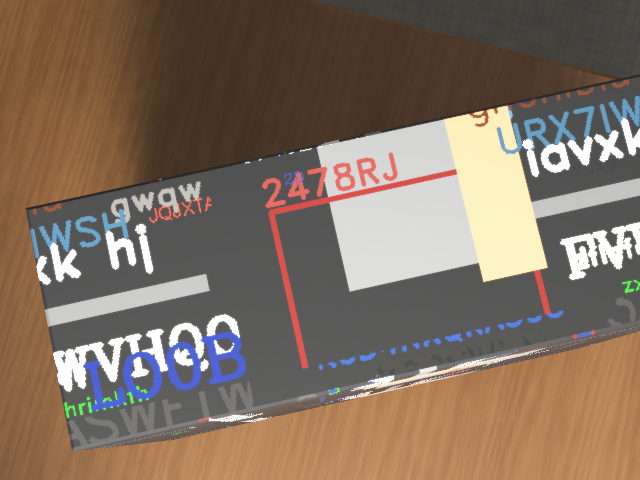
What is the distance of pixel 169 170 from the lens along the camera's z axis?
51.6 centimetres

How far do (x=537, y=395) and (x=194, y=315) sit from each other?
0.240m

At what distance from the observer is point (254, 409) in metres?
0.295

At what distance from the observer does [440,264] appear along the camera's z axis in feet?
0.982

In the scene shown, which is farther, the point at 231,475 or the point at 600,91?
the point at 231,475

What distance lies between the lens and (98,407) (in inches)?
11.59

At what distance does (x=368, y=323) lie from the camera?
297 mm

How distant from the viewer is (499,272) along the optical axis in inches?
11.78

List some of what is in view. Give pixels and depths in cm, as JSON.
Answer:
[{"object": "box", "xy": [344, 267], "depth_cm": 29.9}]

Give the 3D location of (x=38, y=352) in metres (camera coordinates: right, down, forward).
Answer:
(-0.113, 0.045, 0.505)

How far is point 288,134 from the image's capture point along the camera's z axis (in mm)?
518

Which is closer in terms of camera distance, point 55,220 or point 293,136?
point 55,220

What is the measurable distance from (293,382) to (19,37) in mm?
283

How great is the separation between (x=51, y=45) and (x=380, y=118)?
5.52 inches

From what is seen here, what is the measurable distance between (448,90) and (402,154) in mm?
224

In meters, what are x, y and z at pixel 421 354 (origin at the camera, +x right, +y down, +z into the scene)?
(0.024, 0.027, 0.296)

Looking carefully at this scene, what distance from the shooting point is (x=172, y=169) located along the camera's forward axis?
20.30 inches
